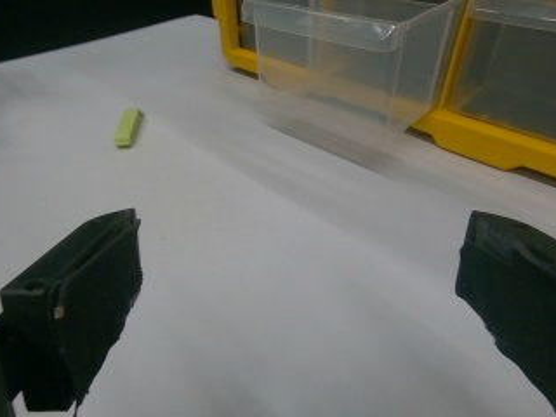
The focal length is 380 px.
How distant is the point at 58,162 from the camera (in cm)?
29.4

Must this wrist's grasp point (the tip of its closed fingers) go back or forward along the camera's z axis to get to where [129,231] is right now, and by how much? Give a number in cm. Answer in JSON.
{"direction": "back", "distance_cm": 3.3}

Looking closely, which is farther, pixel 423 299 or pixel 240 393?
pixel 423 299

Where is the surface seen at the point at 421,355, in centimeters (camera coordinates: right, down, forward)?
(6.3, 6.5, 16.9)

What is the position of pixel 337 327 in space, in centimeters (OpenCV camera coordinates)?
(2.8, 5.6, 18.1)

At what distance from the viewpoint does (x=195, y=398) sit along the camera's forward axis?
0.155 meters

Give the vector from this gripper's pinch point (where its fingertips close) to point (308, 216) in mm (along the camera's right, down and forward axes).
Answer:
(16, -1, 129)

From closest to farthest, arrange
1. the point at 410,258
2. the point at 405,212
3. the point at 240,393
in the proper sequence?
the point at 240,393 < the point at 410,258 < the point at 405,212

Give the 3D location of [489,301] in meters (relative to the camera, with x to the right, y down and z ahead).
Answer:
(0.047, 0.021, 0.085)

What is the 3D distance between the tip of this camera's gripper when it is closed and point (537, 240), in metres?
0.060

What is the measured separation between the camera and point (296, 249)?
22.0 cm

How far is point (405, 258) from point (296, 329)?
0.077 meters

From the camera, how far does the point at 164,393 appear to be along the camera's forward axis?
6.16 inches

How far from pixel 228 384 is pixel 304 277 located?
6.9 cm

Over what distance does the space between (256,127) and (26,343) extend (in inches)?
11.48

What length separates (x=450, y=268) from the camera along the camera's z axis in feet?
0.684

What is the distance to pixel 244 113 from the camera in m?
0.356

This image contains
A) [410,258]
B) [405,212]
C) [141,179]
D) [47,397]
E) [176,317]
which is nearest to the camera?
[47,397]

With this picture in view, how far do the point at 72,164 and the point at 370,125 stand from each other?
0.754 feet

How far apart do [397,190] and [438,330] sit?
109 mm

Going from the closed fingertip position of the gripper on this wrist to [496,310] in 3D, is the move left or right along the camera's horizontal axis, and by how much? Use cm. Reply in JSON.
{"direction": "right", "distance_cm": 4.4}

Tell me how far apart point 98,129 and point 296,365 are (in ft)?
0.918

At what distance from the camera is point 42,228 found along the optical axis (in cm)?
23.5

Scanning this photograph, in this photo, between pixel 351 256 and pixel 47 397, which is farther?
pixel 351 256

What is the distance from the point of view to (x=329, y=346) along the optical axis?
173mm

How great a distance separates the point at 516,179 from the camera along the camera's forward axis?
0.886ft

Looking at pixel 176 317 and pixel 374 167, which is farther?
pixel 374 167
